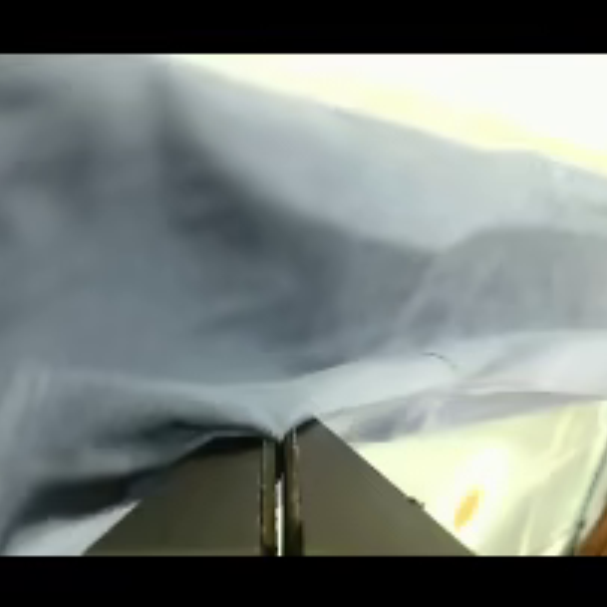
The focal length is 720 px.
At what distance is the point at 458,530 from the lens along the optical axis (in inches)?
20.54

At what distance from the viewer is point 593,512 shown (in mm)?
733

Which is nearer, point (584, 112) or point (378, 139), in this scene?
point (378, 139)

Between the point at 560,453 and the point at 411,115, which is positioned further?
the point at 560,453

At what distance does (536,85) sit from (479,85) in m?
0.050

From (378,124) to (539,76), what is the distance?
4.83 inches

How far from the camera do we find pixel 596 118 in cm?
42.6

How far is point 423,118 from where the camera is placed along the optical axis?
0.318 metres

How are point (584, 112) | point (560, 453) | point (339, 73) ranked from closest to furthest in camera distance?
1. point (339, 73)
2. point (584, 112)
3. point (560, 453)

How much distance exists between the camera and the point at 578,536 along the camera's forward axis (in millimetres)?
728

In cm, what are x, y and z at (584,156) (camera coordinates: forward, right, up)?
(43.0, 16.6, 8.7)

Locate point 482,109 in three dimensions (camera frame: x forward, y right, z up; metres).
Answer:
(0.347, 0.086, 0.093)

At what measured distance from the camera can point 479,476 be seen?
510mm

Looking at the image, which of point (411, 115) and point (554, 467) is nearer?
point (411, 115)

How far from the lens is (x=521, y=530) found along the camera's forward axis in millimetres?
609

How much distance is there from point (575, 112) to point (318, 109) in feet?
0.662

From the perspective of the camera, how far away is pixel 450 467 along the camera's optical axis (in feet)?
1.553

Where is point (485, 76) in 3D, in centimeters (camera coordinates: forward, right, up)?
(34.0, 8.5, 10.6)

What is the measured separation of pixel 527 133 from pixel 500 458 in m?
0.250

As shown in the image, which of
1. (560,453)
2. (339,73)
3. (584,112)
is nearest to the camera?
(339,73)

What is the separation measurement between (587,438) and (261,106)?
503 millimetres

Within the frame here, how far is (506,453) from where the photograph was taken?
0.527 metres
